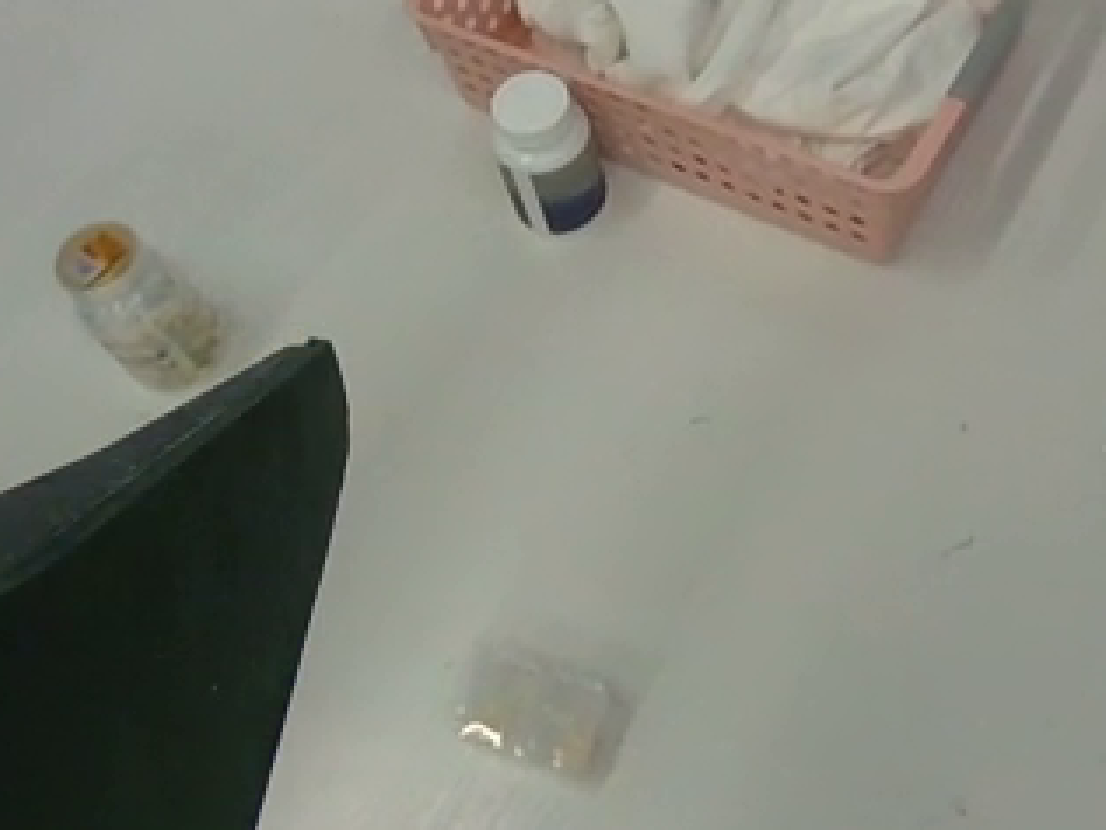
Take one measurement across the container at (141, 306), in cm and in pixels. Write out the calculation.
Actual size ~ 4.8 cm
Opposite edges: (100, 342), (174, 268)
Apparent size = sqrt((174 - 100)**2 + (342 - 268)**2) = 105 px
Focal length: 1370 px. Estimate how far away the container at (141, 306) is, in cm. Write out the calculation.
Depth = focal length * actual size / apparent size = 1370 * 4.8 / 105 = 62.6 cm
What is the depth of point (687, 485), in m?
0.642
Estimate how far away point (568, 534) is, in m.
0.632
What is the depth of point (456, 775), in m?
0.577
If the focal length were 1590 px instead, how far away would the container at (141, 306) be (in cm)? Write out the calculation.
Depth = focal length * actual size / apparent size = 1590 * 4.8 / 105 = 72.7 cm
